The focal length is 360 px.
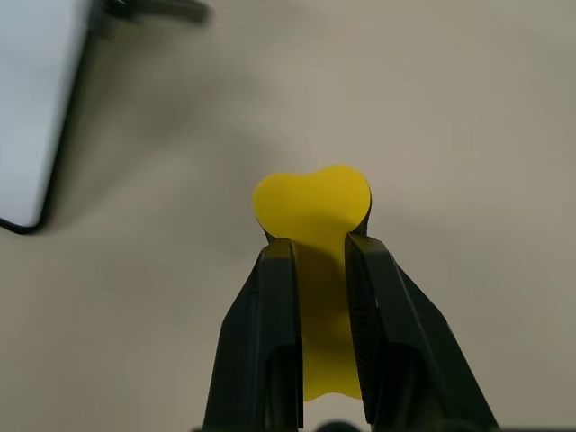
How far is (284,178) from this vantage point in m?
0.101

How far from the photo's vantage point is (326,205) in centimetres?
9.6

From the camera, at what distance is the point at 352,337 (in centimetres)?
8.9

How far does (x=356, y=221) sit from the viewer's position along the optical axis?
96 mm

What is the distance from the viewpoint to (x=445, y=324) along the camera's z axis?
6.5cm

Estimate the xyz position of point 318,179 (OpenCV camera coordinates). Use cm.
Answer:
(1.0, -1.0, 9.9)

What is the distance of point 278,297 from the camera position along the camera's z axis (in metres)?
0.066

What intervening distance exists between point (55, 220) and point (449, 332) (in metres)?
0.204

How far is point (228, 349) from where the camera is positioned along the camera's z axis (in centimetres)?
6.2

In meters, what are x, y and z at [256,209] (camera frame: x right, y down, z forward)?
(-0.008, -0.002, 0.100)

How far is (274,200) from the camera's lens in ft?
0.322

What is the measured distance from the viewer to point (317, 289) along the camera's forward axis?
0.309 ft

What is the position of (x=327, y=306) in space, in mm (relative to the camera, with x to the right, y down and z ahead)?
(12, 24, 94)

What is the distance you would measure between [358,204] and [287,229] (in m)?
0.021
